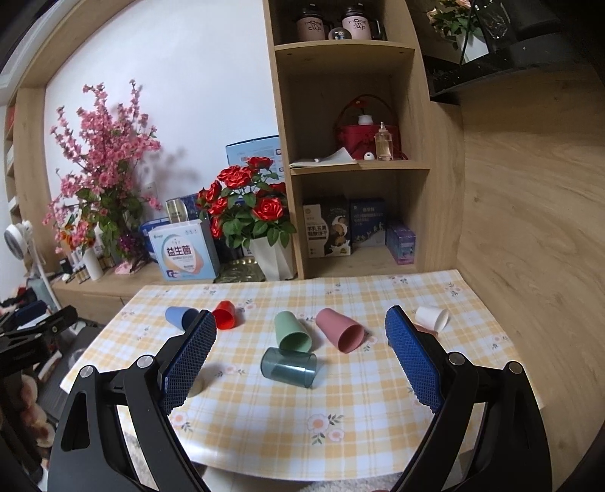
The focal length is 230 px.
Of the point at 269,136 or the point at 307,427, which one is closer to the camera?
the point at 307,427

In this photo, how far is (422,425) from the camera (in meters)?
0.274

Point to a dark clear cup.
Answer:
(289, 367)

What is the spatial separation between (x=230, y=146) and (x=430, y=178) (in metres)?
0.768

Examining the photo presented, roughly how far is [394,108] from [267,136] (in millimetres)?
553

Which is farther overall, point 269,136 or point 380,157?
point 269,136

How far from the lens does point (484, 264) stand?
0.513 meters

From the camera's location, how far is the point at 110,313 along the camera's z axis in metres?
0.945

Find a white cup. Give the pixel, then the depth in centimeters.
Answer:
(431, 317), 45.1 centimeters

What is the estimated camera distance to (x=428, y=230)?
66.3 cm

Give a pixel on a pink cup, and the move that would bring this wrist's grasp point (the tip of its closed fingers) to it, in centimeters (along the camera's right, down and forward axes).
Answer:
(339, 330), offset (8.2, 12.5, 32.5)

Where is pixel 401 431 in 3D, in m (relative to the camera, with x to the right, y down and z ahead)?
(0.173, 0.301, 0.277)

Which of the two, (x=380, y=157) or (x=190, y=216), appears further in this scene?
(x=190, y=216)

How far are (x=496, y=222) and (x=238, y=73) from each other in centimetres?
113.2

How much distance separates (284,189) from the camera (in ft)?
2.473

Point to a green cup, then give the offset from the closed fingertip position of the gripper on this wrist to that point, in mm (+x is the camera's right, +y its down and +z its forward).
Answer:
[292, 331], offset (-14, 127, 330)

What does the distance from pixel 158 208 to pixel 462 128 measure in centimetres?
126.9

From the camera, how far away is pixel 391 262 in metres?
0.848

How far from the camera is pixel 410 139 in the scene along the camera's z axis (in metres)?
0.674

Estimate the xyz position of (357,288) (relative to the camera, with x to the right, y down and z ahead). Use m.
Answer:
(0.178, 0.112, 0.691)

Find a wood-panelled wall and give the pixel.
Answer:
(529, 226)

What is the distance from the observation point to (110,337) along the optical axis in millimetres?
544
